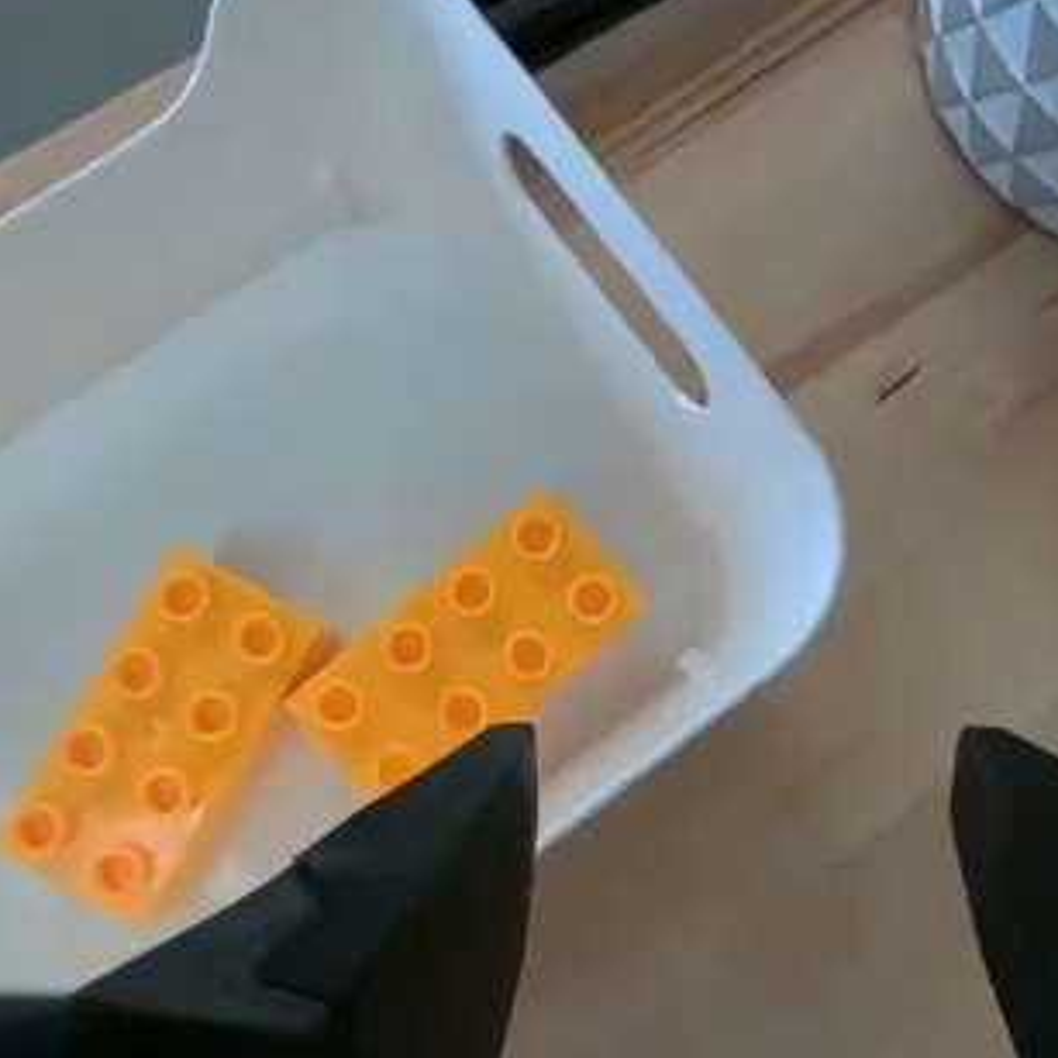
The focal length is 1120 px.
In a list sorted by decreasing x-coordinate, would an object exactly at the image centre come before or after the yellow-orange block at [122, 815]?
before
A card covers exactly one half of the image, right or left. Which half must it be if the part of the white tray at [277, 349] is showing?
right
